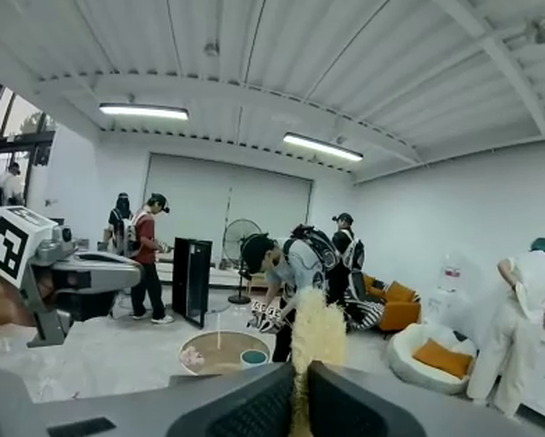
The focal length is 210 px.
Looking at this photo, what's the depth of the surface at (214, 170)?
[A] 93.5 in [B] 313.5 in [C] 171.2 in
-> [C] 171.2 in
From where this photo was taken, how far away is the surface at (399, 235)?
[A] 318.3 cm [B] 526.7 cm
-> [A] 318.3 cm
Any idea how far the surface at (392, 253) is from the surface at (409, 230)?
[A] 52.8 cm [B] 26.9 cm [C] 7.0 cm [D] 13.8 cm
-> [A] 52.8 cm
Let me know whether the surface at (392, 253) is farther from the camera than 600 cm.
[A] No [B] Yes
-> [A] No
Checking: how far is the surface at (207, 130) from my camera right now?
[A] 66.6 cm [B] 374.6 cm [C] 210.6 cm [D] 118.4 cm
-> [B] 374.6 cm
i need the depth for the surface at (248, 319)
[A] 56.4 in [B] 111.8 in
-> [B] 111.8 in
